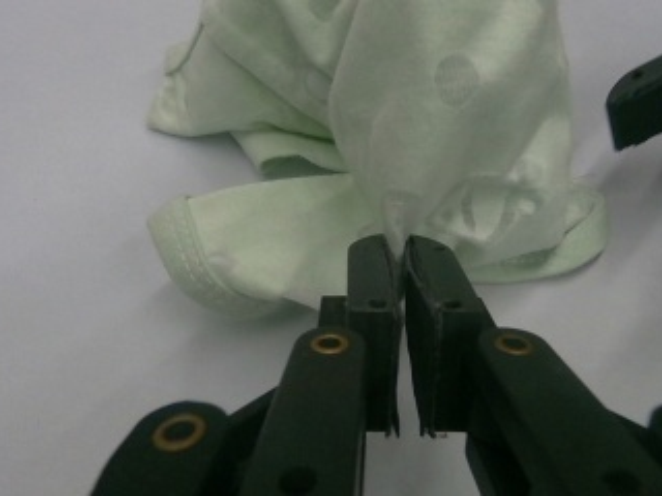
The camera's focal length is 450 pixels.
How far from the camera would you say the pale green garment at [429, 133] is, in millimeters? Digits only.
76
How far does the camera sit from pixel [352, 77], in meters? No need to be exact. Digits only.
0.08
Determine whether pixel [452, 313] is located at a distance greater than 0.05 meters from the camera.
Yes
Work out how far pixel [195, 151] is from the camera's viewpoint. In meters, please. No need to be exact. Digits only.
0.16
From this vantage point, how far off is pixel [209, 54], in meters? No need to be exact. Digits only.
0.14
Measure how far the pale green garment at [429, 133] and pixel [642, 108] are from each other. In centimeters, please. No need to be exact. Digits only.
10
